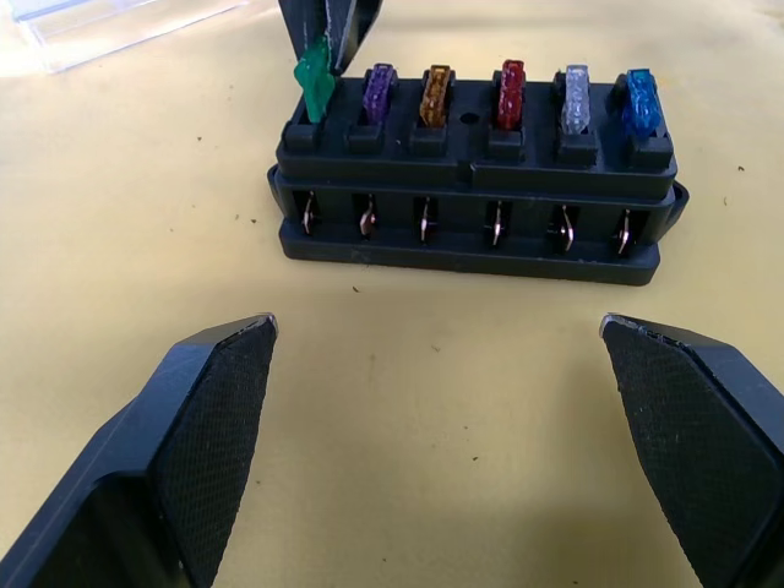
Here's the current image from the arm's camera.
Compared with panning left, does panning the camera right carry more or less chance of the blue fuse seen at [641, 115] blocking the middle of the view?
more
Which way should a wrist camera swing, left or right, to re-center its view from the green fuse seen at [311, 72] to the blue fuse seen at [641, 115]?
right
